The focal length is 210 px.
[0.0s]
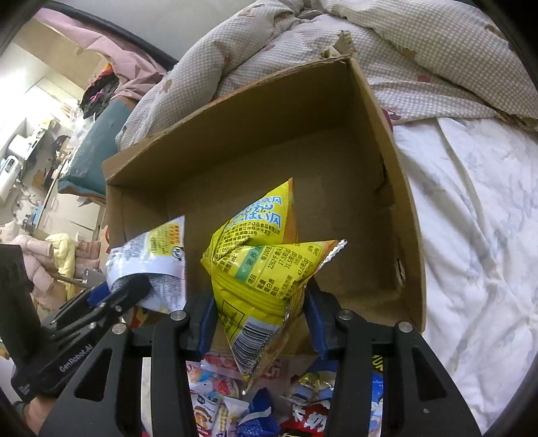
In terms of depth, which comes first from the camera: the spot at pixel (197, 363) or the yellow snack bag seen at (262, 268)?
the yellow snack bag seen at (262, 268)
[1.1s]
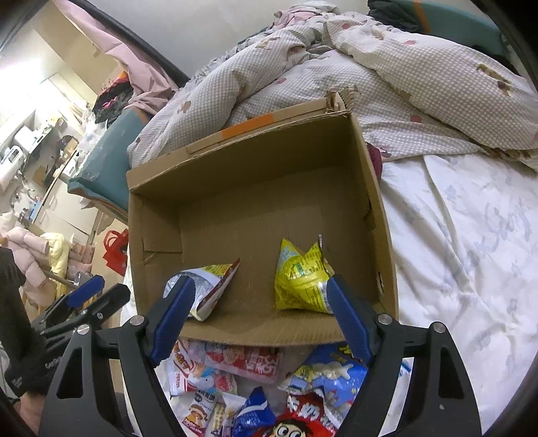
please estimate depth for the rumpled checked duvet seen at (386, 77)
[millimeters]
252 mm
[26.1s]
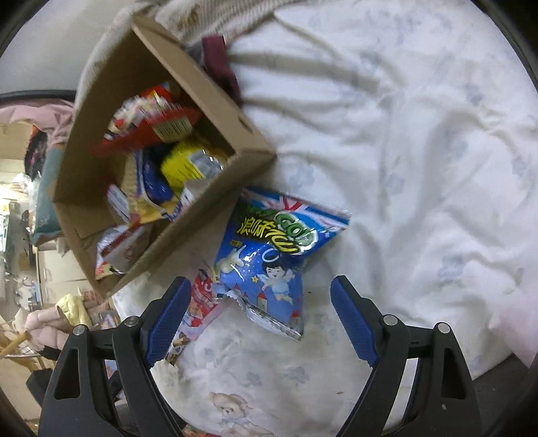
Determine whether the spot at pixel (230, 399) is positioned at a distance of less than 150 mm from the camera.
no
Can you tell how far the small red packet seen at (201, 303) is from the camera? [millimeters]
228 mm
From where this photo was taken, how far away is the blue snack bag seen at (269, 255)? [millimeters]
125 mm
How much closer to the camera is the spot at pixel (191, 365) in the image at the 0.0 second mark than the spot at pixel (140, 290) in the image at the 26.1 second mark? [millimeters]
123 mm
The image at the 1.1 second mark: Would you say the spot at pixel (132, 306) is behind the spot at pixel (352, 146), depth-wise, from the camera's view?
yes
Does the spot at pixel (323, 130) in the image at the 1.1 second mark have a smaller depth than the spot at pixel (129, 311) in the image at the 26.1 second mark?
yes
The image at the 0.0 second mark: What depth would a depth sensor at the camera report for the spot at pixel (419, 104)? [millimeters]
179 mm
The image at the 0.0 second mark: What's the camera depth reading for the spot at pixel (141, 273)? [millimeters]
144 mm
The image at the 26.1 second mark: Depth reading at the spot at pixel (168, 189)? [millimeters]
194 mm
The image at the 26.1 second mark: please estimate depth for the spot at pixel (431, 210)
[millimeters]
108 mm
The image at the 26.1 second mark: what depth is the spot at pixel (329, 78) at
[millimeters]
143 mm
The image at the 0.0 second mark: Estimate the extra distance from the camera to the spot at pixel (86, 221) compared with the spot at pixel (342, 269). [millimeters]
1710 mm
